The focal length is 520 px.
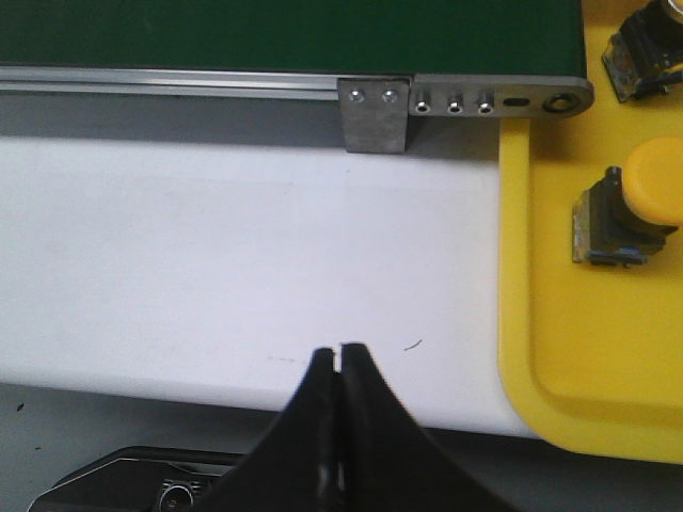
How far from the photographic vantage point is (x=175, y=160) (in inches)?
12.27

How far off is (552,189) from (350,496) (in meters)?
0.24

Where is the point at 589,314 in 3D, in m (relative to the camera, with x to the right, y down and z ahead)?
(0.126, 0.035, 0.264)

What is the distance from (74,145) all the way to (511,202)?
0.835ft

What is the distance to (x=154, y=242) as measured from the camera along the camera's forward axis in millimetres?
296

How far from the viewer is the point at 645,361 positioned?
10.05 inches

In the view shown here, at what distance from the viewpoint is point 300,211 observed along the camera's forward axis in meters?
0.30

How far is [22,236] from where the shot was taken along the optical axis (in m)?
0.30

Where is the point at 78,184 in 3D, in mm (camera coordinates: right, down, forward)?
(-153, -35, 311)

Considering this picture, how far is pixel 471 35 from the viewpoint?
24.1 cm

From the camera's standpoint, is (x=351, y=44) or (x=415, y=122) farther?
(x=415, y=122)

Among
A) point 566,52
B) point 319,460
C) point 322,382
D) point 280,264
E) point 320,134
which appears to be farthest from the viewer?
point 320,134

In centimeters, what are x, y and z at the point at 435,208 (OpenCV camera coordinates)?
(5.4, -1.9, 29.0)

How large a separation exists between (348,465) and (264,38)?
0.21 m

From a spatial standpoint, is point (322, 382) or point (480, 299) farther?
point (480, 299)

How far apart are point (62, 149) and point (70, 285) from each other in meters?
0.09

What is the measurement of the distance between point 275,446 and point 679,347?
252mm

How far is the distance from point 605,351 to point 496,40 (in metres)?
0.16

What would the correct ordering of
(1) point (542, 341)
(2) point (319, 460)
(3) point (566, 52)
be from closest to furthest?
(2) point (319, 460)
(3) point (566, 52)
(1) point (542, 341)

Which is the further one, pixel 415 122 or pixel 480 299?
pixel 415 122

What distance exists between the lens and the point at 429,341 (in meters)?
0.27

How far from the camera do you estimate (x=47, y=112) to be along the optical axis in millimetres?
328

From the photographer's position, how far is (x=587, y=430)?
0.22 metres
